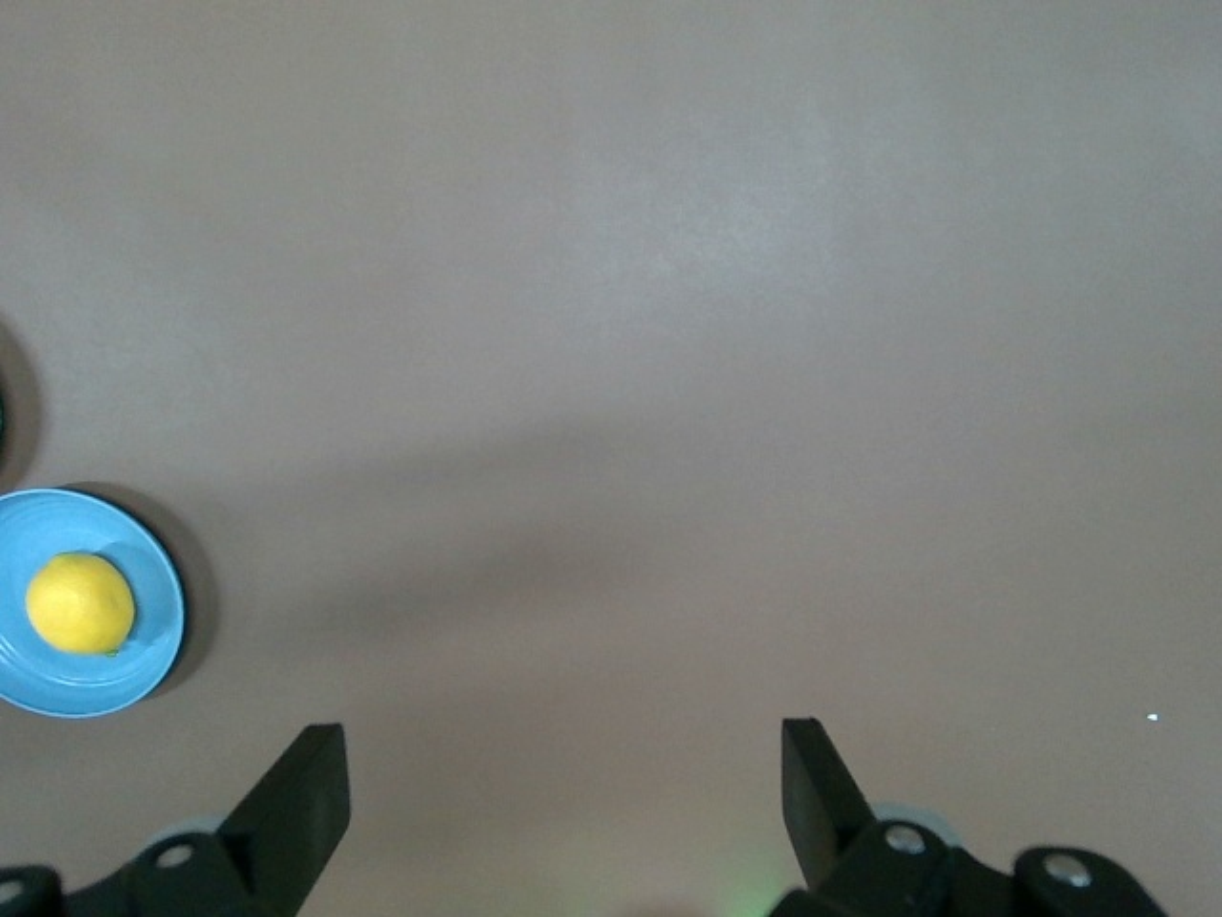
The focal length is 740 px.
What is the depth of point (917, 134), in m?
0.560
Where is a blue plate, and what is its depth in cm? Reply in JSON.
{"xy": [153, 640], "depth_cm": 61.3}
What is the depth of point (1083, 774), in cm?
66.0
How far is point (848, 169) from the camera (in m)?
0.564
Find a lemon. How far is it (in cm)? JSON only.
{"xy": [81, 602], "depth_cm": 56.2}
